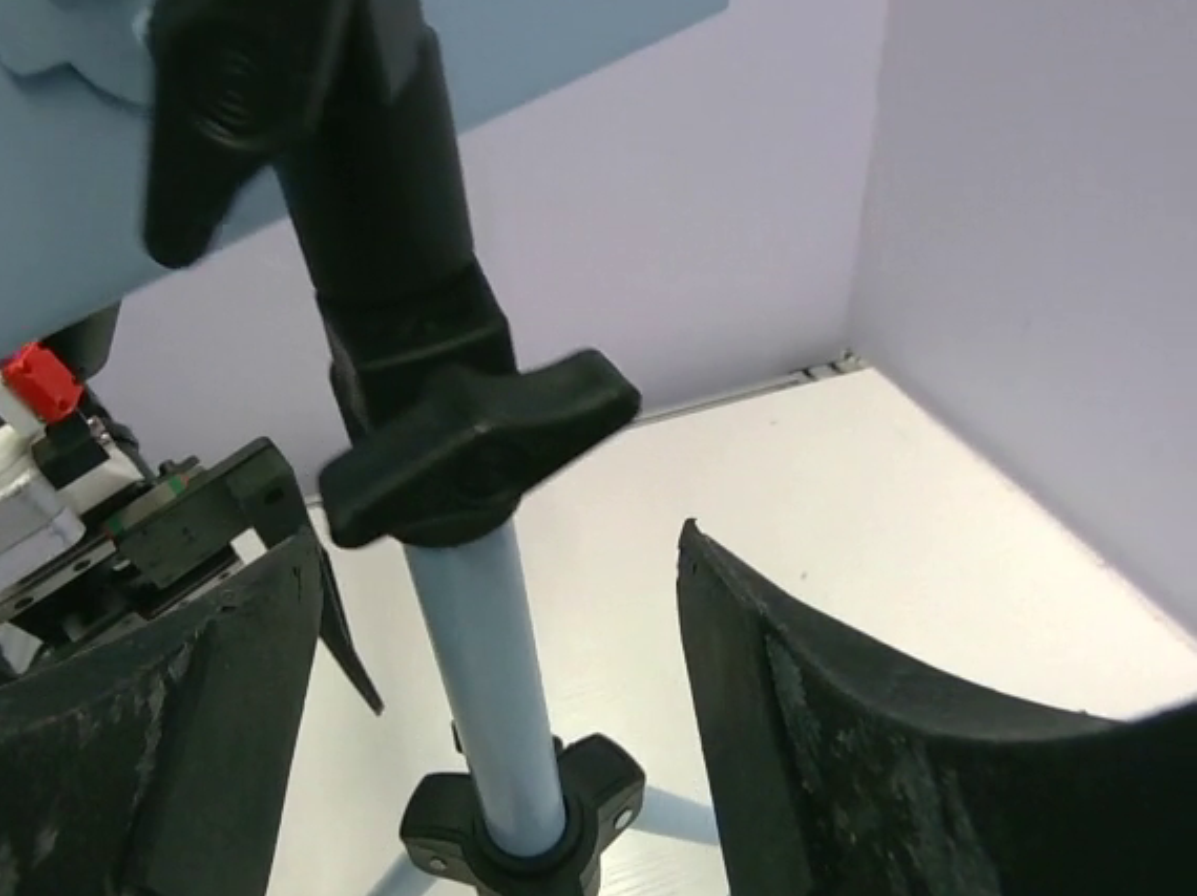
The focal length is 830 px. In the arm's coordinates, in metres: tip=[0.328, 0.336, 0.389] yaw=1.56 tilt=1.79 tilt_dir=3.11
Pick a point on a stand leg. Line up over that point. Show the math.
Stand leg: at (402, 888)
Where the gripper would land: below the picture
Gap right in the picture ≈ -0.045 m
Gap up in the picture ≈ 0.010 m
Picture right, in the arm's axes = (cos(yaw), sin(yaw)) = (cos(1.56), sin(1.56)) = (0.011, 1.000)
Picture up, in the arm's axes = (-sin(yaw), cos(yaw)) = (-1.000, 0.011)
Move = gap right * picture right + gap up * picture up = -0.045 * (0.011, 1.000) + 0.010 * (-1.000, 0.011) = (-0.010, -0.045) m
Goal = tip + move = (0.328, 0.336) + (-0.010, -0.045) = (0.318, 0.291) m
Distance to move = sqrt((-0.010)^2 + (-0.045)^2) = 0.046 m
Lined up already (within 0.02 m)? 0.046 >= 0.02, so no
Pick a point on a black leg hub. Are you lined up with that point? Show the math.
Black leg hub: at (540, 894)
Where the gripper would land: below the picture
Gap right in the picture ≈ 0.000 m
Gap up in the picture ≈ -0.016 m, after correcting for the viewing angle (in raw pixels, the point is above the landing spot)
Picture right, in the arm's axes = (cos(yaw), sin(yaw)) = (cos(1.56), sin(1.56)) = (0.011, 1.000)
Picture up, in the arm's axes = (-sin(yaw), cos(yaw)) = (-1.000, 0.011)
Move = gap right * picture right + gap up * picture up = 0.000 * (0.011, 1.000) + (-0.016) * (-1.000, 0.011) = (0.016, 0.000) m
Goal = tip + move = (0.328, 0.336) + (0.016, 0.000) = (0.344, 0.336) m
Distance to move = sqrt(0.016^2 + 0.000^2) = 0.016 m
Lined up (within 0.02 m)? 0.016 < 0.02, so yes
